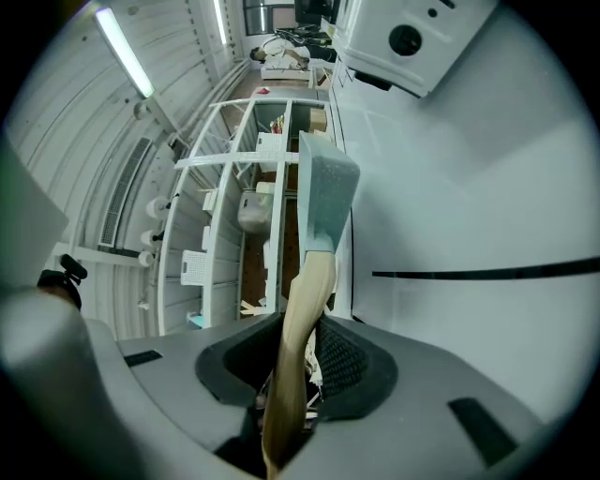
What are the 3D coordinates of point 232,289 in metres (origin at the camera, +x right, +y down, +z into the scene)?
(-0.638, 0.403, 1.200)

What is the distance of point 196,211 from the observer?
117.4 cm

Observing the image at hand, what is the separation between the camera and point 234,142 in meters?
0.99

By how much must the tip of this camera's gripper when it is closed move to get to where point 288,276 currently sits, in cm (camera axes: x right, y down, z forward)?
(-13.1, 26.7, 134.7)

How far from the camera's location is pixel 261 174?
5.429ft

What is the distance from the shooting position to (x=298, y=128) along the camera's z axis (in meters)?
1.57

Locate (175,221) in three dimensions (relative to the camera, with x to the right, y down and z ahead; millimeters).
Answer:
(-999, -188, 906)

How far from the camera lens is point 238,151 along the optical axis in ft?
3.49

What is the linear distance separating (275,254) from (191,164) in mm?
1069

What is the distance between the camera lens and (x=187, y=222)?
1.05m

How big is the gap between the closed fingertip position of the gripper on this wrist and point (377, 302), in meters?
0.12

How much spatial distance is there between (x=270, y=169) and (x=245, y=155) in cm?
35.2

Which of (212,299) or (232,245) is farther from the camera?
(232,245)

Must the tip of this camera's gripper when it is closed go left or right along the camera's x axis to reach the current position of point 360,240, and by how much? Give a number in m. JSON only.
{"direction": "right", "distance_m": 0.104}

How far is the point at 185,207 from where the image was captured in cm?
100.5

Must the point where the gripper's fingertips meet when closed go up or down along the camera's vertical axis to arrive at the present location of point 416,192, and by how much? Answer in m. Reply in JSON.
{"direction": "up", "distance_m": 0.100}

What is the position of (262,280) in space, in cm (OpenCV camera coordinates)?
(-40.5, 37.3, 144.2)

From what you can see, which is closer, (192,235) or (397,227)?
(397,227)

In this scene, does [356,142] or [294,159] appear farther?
[294,159]

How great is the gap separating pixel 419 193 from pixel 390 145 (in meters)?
0.08

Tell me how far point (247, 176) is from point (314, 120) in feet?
3.00

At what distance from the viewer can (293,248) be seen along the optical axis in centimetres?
152.0

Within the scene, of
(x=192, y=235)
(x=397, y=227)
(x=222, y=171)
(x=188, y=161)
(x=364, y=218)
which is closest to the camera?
(x=397, y=227)

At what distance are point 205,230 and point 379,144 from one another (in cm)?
103.1

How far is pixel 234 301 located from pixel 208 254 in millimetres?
650

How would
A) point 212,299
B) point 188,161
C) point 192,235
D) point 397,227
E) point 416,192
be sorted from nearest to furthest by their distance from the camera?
1. point 416,192
2. point 397,227
3. point 212,299
4. point 188,161
5. point 192,235

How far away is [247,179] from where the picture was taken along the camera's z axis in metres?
1.48
